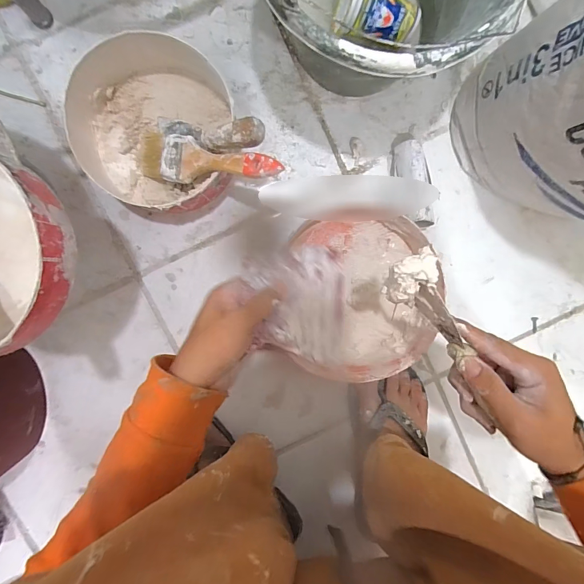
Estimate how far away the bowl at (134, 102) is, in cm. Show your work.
Edges: (150, 31), (150, 212)
Real span parallel to the image plane ≈ 21.1 cm
Span in pixels = 212 - 31 = 181 px
Focal length ≈ 350 px
Distance from the camera = focal length × real span / span in pixels = 350 × 21.1 / 181 = 40.8 cm
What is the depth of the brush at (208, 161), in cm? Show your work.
Edges: (140, 147), (281, 172)
Real span parallel to the image plane ≈ 15.5 cm
Span in pixels = √((281 - 140)² + (172 - 147)²) = 143 px
Distance from the camera = focal length × real span / span in pixels = 350 × 15.5 / 143 = 37.9 cm
